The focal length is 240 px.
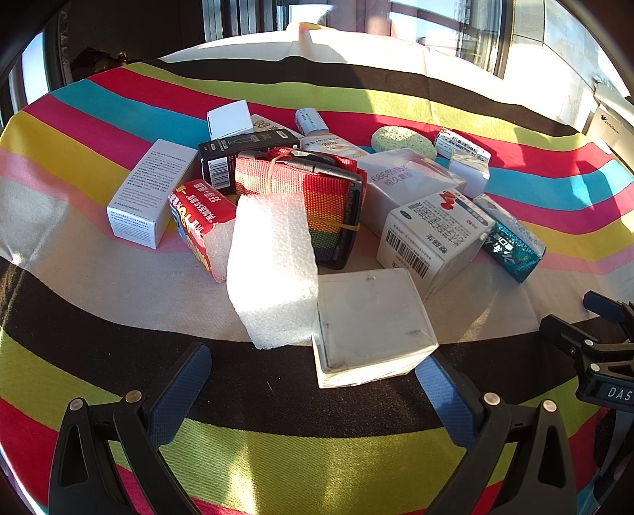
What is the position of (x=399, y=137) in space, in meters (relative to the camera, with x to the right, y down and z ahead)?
(0.100, -0.157, 0.238)

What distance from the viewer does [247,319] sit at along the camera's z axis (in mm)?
83

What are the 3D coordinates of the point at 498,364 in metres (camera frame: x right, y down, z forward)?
(0.108, 0.053, 0.105)

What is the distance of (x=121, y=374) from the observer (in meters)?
0.10

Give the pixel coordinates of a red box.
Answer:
(201, 221)

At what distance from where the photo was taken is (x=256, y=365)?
0.361 ft

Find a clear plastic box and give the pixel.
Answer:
(368, 329)

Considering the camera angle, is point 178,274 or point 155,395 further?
point 178,274

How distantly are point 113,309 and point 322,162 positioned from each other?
0.521 ft

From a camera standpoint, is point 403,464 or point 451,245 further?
point 451,245

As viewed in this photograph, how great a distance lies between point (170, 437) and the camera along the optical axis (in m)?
0.06

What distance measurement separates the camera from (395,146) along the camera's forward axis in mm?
228

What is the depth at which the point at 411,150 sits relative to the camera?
0.18m

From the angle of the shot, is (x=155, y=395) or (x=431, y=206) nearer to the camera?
(x=155, y=395)

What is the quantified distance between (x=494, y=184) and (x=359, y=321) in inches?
10.93

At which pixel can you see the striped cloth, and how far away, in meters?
(277,456), 0.084 meters

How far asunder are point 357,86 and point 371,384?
343 millimetres

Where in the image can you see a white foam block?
[273, 269]

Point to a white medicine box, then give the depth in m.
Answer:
(432, 241), 0.107 m

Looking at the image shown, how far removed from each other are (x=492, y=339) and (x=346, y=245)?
10.7 cm

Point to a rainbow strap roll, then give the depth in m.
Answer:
(317, 194), 0.114 m

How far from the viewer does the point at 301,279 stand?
0.246 ft

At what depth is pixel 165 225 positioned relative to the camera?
6.20 inches
